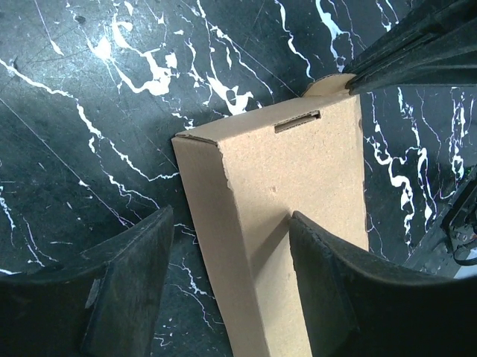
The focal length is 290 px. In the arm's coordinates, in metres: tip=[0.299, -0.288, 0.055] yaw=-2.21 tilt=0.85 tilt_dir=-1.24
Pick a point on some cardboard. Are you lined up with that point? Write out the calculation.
Cardboard: pixel (270, 161)
Spot straight below the gripper: (229, 217)
Gap right in the image ≈ 0.013 m
Gap up in the image ≈ 0.030 m
Image right, in the arm's axes = (cos(yaw), sin(yaw)) = (cos(-2.21), sin(-2.21)) = (-0.597, -0.803)
Image up, in the arm's axes = (-sin(yaw), cos(yaw)) = (0.803, -0.597)
Move = gap right × image right + gap up × image up = 0.013 × (-0.597, -0.803) + 0.030 × (0.803, -0.597) = (0.016, -0.028) m
Goal = tip + move = (0.299, -0.288) + (0.016, -0.028) = (0.315, -0.316) m
Distance to move = √(0.016² + (-0.028)²) = 0.032 m
Lined up (within 0.02 m)? 0.032 ≥ 0.02, so no
